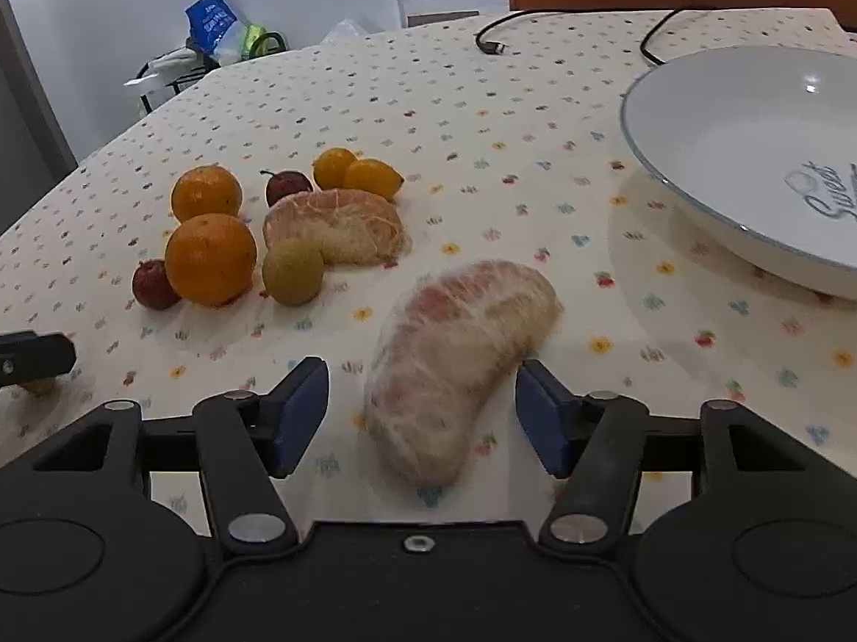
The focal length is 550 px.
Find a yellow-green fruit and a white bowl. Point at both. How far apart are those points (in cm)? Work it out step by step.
Yellow-green fruit: pixel (291, 269), depth ≈ 21.6 cm
White bowl: pixel (830, 170), depth ≈ 21.2 cm
Gap in the image plane ≈ 25.5 cm
Depth gap = 21.6 - 21.2 = 0.4 cm
Total distance = √(gap in the image plane² + depth gap²) = √(25.5² + 0.4²) = 25.5 cm
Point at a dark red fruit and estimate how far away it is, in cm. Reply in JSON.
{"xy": [152, 289], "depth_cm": 23.3}
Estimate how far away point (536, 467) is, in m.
0.143
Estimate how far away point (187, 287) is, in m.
0.221
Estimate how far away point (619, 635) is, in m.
0.039
